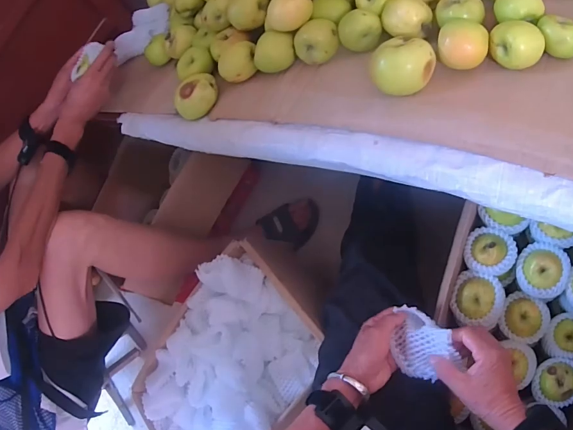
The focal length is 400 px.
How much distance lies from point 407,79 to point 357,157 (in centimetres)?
10.3

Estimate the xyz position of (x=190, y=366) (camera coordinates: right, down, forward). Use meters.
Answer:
(-0.181, 0.241, 0.634)

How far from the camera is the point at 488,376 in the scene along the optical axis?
345mm

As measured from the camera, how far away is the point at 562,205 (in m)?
0.320

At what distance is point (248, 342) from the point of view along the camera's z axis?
0.629 meters

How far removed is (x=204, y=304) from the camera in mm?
658

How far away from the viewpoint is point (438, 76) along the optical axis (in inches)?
16.53

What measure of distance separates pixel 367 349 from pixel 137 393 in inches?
20.85

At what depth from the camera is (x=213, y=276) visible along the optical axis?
612 millimetres

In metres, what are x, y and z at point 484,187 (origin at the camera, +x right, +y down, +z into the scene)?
(0.196, -0.033, 0.363)

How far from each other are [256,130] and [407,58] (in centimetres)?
21.3

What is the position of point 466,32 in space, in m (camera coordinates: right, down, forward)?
(0.177, -0.215, 0.378)

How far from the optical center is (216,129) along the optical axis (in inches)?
21.94

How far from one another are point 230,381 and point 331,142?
0.383 meters

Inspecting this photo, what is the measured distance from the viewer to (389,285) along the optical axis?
512mm

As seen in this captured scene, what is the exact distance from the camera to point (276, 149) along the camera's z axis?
500mm
